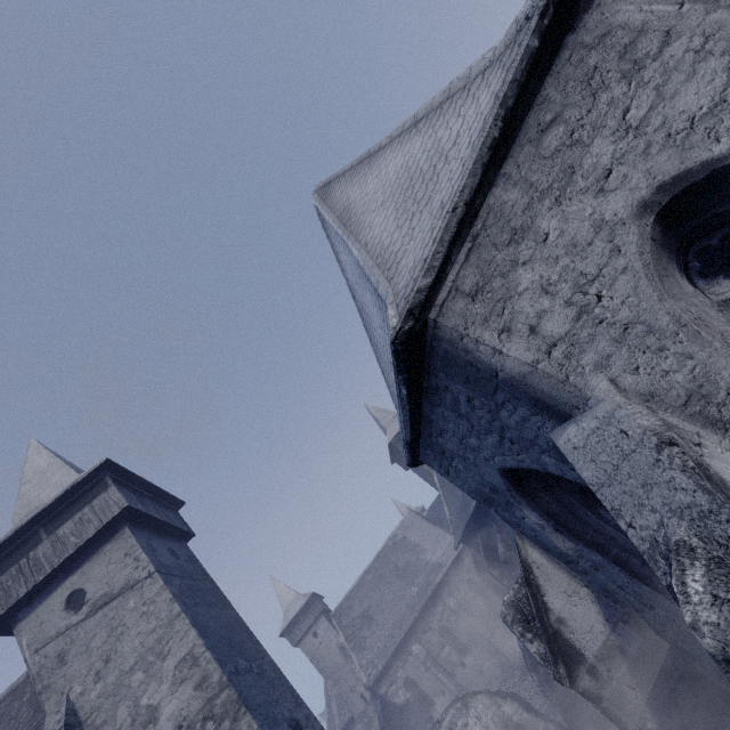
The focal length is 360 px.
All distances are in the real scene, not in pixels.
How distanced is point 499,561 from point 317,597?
22.5m

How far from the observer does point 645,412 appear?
7.49 feet

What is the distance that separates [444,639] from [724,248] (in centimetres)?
3549

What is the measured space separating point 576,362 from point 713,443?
0.85m

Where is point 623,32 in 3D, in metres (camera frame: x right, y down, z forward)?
(1.74, -2.24, 2.46)

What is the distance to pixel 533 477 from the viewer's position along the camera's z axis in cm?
401

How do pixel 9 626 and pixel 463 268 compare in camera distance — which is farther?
pixel 9 626

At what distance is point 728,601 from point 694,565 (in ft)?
0.61

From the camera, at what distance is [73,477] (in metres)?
11.4

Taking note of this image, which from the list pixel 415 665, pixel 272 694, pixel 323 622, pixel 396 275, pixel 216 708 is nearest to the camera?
pixel 396 275

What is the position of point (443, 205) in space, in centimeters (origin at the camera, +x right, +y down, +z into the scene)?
(69, -140, 321)

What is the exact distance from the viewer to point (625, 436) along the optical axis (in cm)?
229

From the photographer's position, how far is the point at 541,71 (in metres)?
2.65

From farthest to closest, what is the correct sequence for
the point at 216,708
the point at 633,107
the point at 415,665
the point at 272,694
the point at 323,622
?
the point at 323,622 > the point at 415,665 > the point at 272,694 > the point at 216,708 > the point at 633,107

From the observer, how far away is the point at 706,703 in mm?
3564

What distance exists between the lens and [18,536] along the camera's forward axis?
9.53 m

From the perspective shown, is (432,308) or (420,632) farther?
(420,632)

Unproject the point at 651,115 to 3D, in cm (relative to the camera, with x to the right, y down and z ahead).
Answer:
(185, -160, 235)

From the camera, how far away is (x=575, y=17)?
103 inches

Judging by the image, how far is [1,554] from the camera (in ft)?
30.9

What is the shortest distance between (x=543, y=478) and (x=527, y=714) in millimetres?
14557

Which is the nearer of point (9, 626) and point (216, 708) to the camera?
point (216, 708)

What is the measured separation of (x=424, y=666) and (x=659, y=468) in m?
34.8
